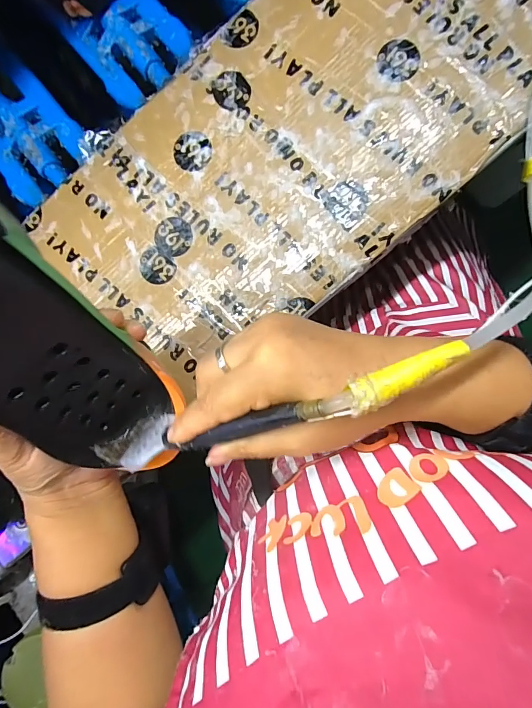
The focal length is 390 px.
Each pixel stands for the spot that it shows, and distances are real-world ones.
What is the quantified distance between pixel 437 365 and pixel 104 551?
0.24 meters

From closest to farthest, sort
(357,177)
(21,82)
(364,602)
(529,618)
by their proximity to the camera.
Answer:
(529,618) < (364,602) < (357,177) < (21,82)

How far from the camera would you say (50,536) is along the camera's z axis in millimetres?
253

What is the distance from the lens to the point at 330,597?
0.16 metres

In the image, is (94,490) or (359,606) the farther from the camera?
(94,490)

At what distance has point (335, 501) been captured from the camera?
0.20 meters

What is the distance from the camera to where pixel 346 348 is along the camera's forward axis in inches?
7.41

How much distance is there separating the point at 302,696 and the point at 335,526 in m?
0.07

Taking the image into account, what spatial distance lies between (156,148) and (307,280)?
17.7 cm

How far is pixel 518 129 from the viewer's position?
30.5 centimetres

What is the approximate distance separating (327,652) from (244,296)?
253 millimetres

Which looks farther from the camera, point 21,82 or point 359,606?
point 21,82

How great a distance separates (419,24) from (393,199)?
0.14 metres

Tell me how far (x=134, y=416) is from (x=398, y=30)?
36.9 centimetres

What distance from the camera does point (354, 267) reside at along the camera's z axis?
1.065ft

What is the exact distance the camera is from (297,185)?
1.073 feet

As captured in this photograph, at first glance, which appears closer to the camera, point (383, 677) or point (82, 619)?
point (383, 677)

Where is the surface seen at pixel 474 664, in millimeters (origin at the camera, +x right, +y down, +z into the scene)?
(70, 104, 129)

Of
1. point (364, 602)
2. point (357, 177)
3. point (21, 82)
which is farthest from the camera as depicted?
point (21, 82)

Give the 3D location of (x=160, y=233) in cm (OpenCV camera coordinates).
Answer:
(-9.4, -10.8, 34.3)

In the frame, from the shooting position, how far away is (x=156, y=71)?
376 mm

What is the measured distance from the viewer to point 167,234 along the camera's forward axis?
0.34 m

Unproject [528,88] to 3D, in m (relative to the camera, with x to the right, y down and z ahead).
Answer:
(0.207, -0.210, 0.304)
